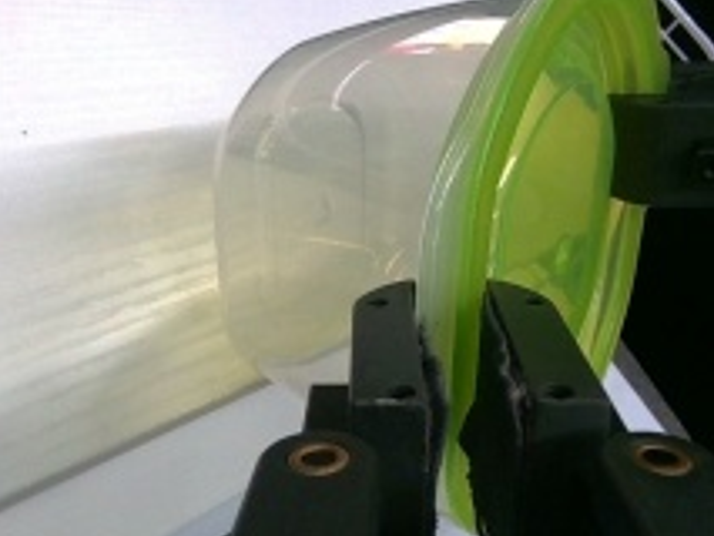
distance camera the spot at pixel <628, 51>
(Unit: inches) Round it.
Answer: Around 6 in.
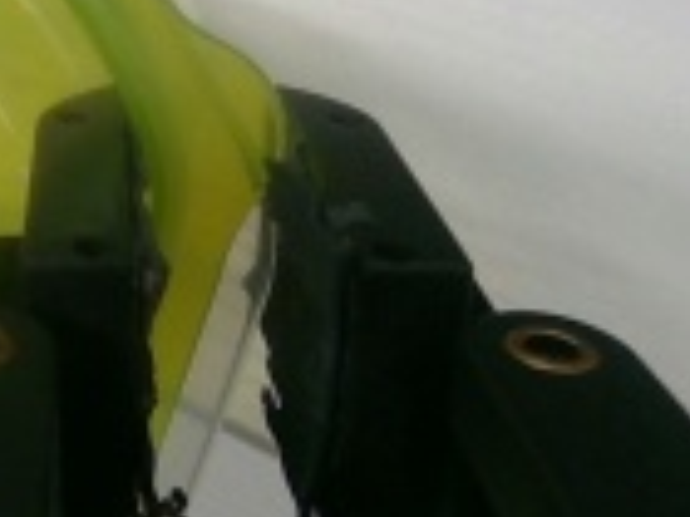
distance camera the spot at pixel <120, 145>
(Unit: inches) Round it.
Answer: Around 4 in.
